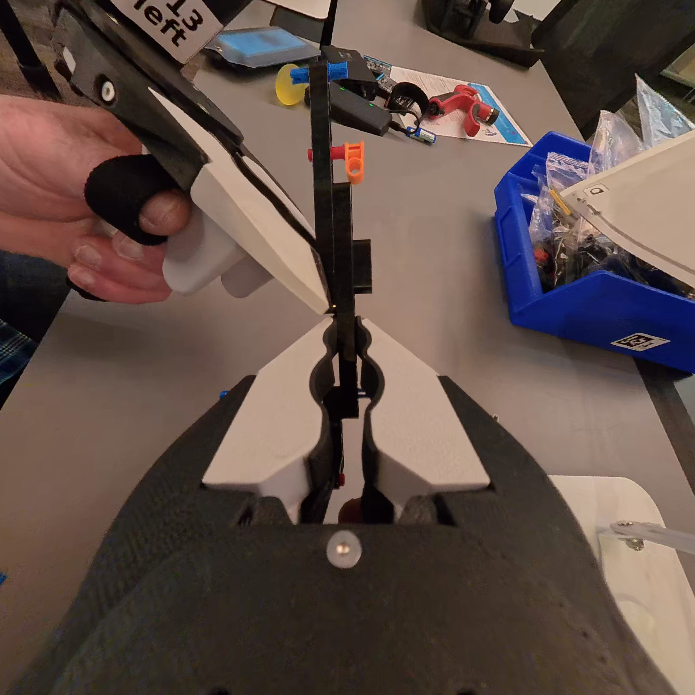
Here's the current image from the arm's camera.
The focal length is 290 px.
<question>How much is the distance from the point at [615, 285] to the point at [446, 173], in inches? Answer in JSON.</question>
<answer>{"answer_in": 11.9}</answer>
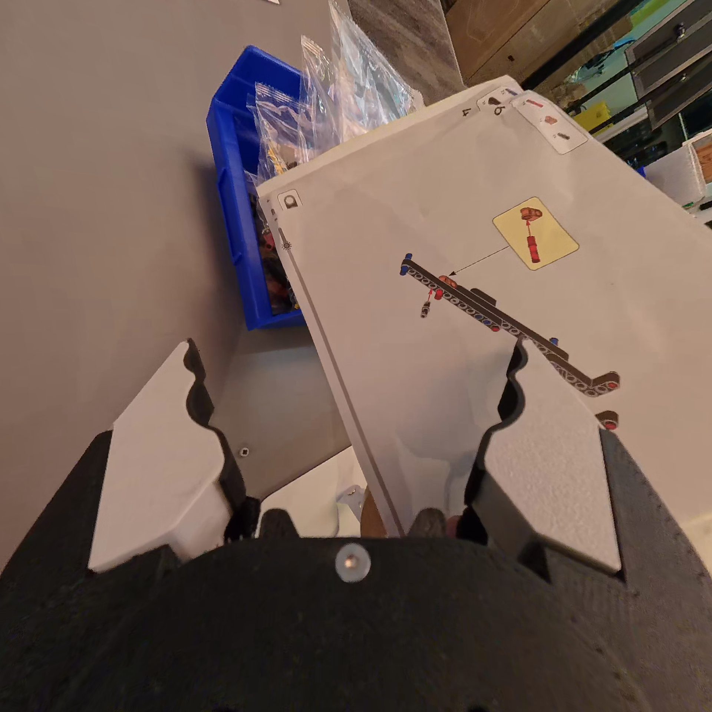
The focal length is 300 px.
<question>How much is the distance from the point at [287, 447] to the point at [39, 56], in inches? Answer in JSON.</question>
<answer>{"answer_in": 14.8}</answer>
